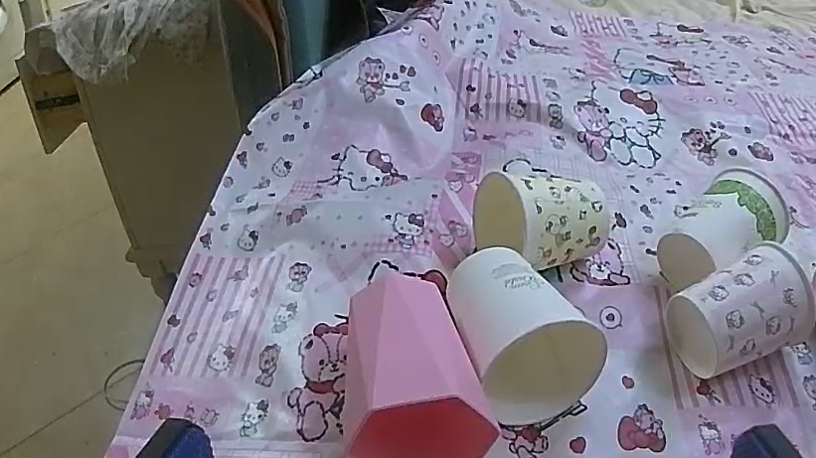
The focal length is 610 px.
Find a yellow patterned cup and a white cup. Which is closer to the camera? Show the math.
Yellow patterned cup: pixel (546, 216), depth ≈ 36.8 cm
White cup: pixel (529, 334), depth ≈ 28.2 cm
Compare the depths: 28.2 < 36.8
Answer: white cup
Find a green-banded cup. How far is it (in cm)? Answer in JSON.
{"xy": [729, 227], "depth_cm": 37.4}
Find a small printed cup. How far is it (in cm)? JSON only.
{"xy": [744, 310], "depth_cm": 31.5}
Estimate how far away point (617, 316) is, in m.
0.38
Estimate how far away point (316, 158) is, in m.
0.48
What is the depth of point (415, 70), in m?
0.56
